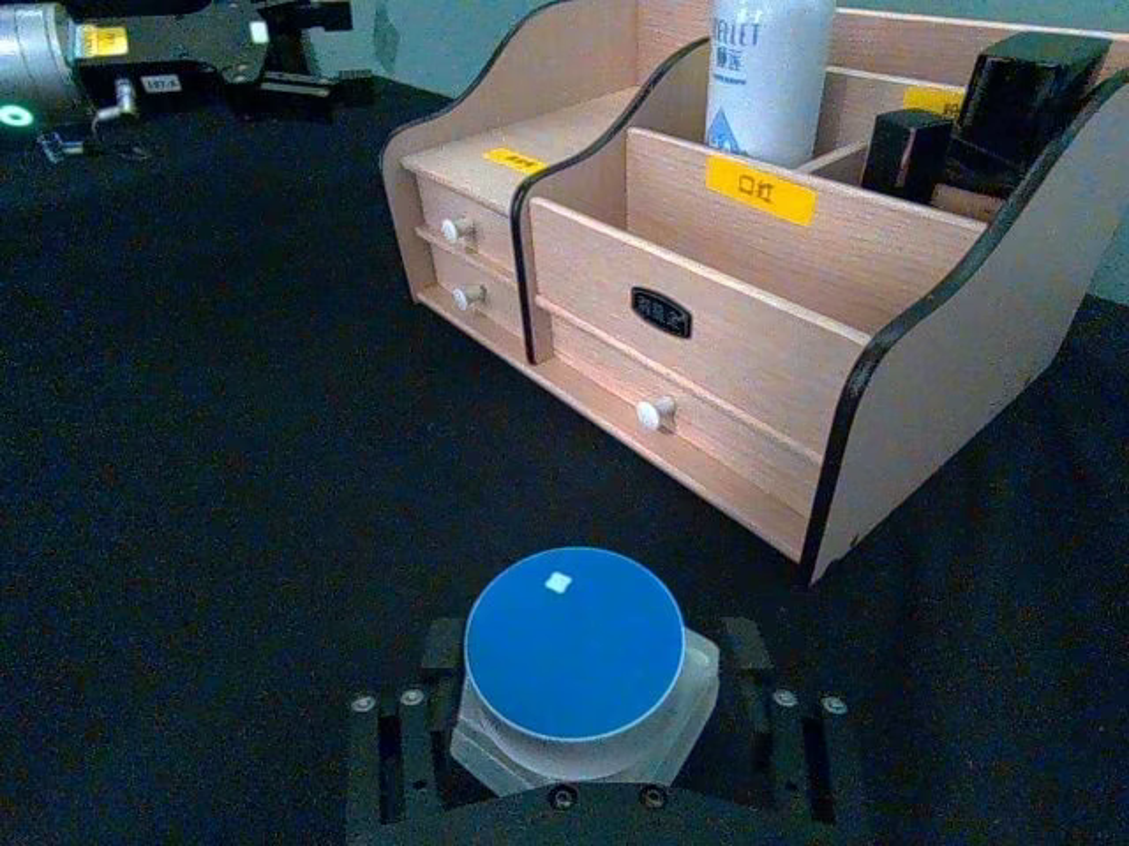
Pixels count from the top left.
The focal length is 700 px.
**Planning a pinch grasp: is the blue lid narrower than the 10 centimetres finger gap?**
yes

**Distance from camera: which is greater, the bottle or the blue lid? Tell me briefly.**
The bottle, it's more distant.

